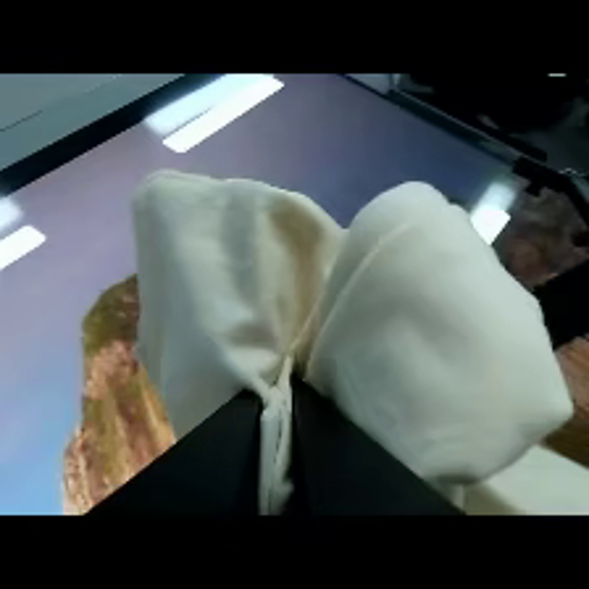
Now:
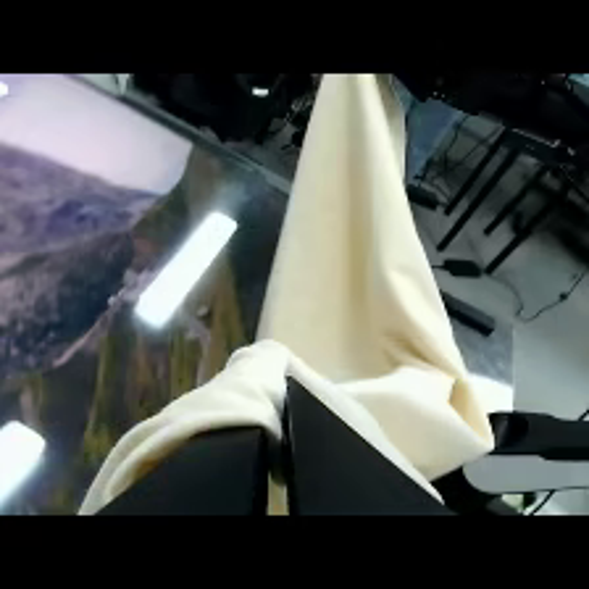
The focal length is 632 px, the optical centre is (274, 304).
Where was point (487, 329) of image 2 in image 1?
out of view
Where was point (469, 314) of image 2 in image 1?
out of view
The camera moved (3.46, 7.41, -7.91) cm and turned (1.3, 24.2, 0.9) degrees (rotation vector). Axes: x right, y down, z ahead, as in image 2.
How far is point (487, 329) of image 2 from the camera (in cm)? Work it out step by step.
In image 1: out of view, so can't triangulate
Depth by eye ~ 119.6 cm
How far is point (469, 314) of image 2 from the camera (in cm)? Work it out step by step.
In image 1: out of view, so can't triangulate
Depth by eye ~ 119.6 cm
